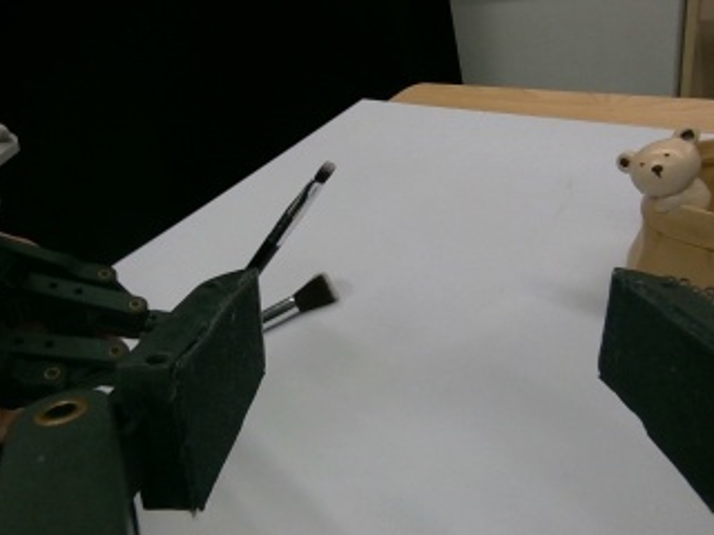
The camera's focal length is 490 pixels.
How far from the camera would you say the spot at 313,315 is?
Approximately 35.6 cm.
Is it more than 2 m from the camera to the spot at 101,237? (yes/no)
no
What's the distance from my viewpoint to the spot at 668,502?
Its depth is about 19.0 cm.
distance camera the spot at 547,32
About 145.6 cm.
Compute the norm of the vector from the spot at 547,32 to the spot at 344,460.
My estimate is 157.7 cm.
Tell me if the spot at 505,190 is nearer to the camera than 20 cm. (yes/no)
no
